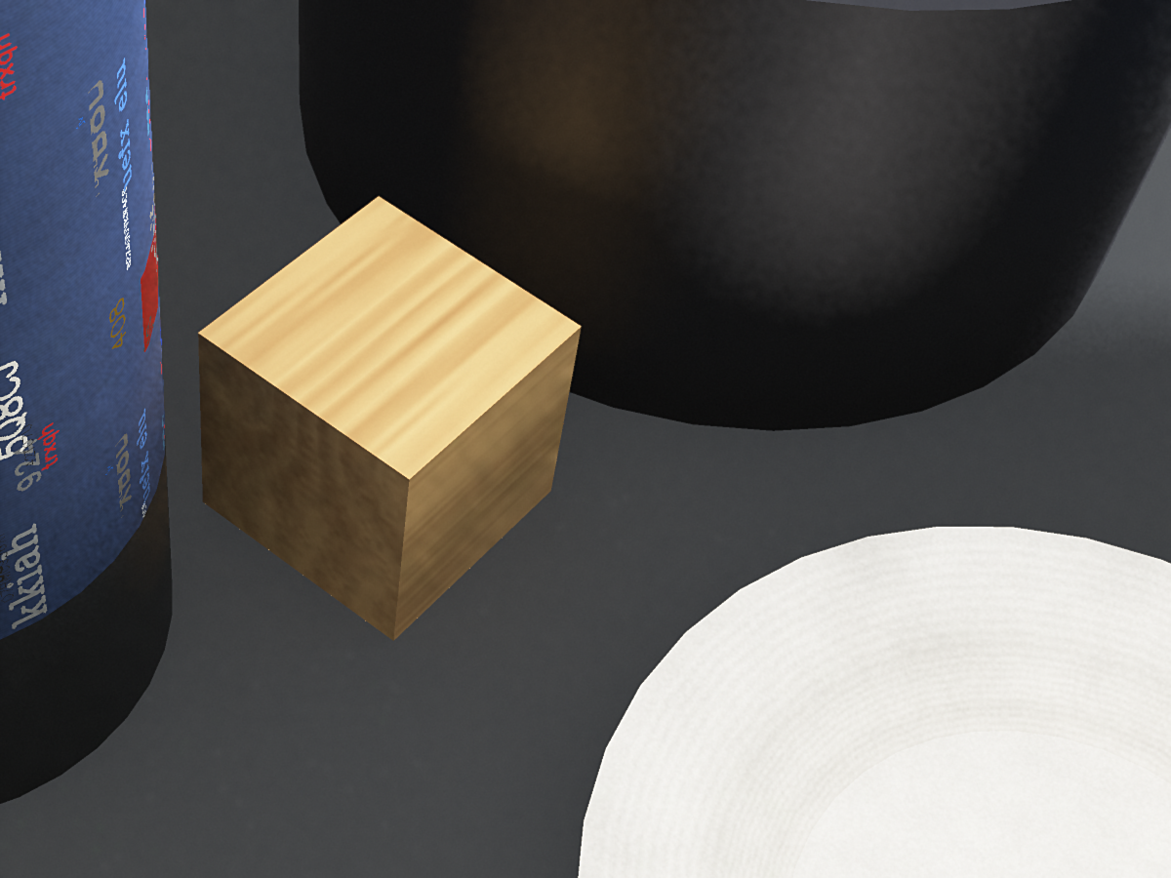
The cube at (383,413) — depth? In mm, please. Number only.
297
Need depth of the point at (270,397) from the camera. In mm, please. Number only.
300
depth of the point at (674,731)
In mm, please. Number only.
300
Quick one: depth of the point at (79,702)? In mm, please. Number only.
289
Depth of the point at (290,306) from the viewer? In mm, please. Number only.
308
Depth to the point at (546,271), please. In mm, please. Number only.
338
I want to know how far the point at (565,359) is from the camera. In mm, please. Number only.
315
